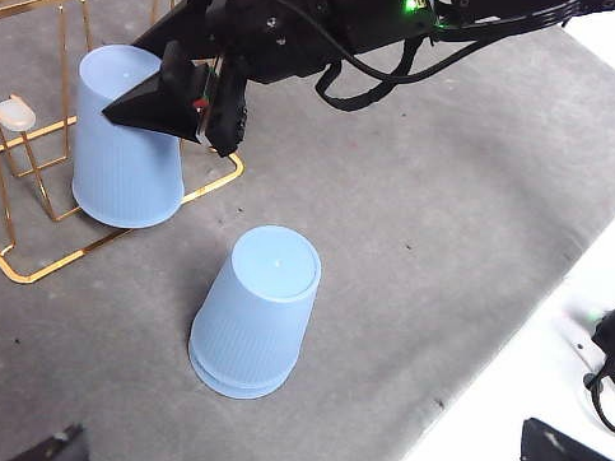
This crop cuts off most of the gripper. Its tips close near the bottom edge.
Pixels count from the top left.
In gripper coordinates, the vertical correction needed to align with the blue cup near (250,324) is 0.072 m down.
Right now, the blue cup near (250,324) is 0.248 m from the gripper tips.
